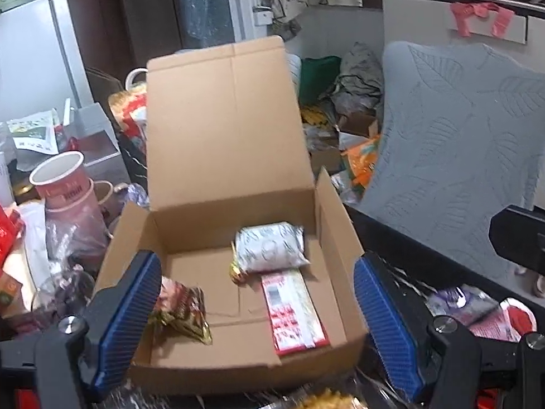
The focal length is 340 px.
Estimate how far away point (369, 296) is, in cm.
9.7
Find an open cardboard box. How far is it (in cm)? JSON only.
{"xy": [234, 369], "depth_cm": 25.4}
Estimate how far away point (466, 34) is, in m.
1.18
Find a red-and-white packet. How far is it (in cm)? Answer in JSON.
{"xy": [292, 315], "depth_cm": 36.6}
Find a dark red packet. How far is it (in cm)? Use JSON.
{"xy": [181, 310], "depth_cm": 36.2}
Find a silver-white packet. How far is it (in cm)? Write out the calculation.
Position in the image: (270, 248)
Endpoints: (267, 224), (273, 272)
Span in pixels = √((273 - 267)² + (272 - 224)²) = 48 px
True span ≈ 6.4 cm
Distance = focal length · true span / span in pixels = 340 · 6.4 / 48 = 45.3 cm
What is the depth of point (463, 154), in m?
0.63
